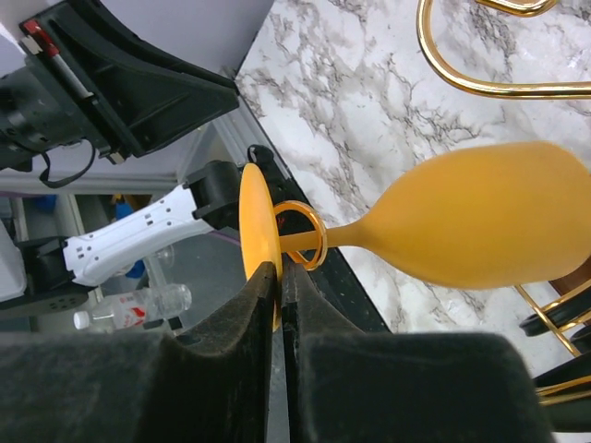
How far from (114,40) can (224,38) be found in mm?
434

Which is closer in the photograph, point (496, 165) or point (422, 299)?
point (496, 165)

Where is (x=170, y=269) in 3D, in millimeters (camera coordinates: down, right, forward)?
(115, -311, 889)

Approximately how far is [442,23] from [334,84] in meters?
0.15

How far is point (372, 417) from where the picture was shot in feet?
0.10

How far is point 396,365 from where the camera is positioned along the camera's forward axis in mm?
33

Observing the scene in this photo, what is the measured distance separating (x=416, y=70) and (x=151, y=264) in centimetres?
79.5

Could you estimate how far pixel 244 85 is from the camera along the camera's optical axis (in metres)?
0.64

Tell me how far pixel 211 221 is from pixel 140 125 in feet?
0.78

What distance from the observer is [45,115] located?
24.5 centimetres

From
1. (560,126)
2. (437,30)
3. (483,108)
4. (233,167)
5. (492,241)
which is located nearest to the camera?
(492,241)

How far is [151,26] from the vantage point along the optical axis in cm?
56.2

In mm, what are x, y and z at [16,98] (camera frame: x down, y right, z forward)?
(-84, -189, 241)

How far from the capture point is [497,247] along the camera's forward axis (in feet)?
0.54

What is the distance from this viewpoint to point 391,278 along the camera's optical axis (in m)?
0.45

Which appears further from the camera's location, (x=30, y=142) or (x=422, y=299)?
(x=422, y=299)

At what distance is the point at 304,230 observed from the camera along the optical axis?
549 millimetres

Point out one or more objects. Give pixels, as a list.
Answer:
- wine glass [489,217]
